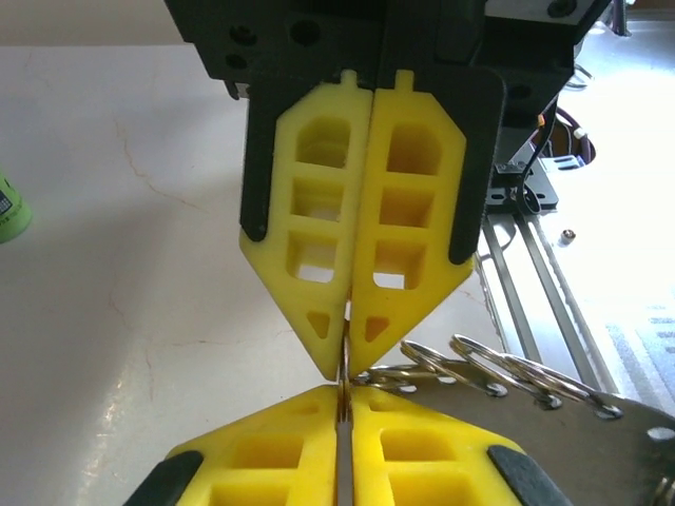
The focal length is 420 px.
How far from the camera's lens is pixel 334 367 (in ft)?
0.29

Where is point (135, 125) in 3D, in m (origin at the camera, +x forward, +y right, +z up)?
(0.426, -0.210, 0.131)

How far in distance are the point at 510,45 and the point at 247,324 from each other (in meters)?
0.22

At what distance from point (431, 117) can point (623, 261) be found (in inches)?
12.01

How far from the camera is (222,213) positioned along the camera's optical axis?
34.3 centimetres

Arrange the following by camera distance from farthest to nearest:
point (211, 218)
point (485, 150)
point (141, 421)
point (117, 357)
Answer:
point (211, 218) → point (117, 357) → point (141, 421) → point (485, 150)

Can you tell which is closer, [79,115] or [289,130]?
[289,130]

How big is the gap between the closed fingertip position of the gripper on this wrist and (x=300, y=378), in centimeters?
16.5

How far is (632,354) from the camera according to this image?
0.26 metres

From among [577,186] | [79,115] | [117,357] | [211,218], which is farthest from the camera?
[79,115]

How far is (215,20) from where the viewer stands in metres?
0.10

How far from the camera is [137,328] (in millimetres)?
273

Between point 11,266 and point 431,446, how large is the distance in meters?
0.35

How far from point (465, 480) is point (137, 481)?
8.57 inches

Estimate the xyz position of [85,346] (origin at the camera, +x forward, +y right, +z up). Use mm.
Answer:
(265, -162, -61)

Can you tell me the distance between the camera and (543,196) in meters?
0.35

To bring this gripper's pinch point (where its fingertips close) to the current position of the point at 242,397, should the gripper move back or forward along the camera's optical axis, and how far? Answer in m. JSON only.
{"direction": "forward", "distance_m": 0.150}

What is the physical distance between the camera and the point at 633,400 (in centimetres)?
23.9

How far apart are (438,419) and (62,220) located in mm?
364

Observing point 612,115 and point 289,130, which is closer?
point 289,130

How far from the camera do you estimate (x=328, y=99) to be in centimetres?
8.3

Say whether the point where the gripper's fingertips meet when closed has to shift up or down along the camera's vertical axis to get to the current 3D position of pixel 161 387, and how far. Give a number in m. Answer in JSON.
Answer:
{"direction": "down", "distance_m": 0.046}

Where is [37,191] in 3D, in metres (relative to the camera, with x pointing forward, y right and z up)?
(0.361, -0.264, 0.054)

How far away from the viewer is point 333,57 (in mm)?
87

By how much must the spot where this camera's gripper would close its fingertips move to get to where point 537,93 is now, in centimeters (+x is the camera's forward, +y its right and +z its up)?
(2.0, 5.3, 7.9)

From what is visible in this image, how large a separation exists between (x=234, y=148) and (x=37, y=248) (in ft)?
0.60
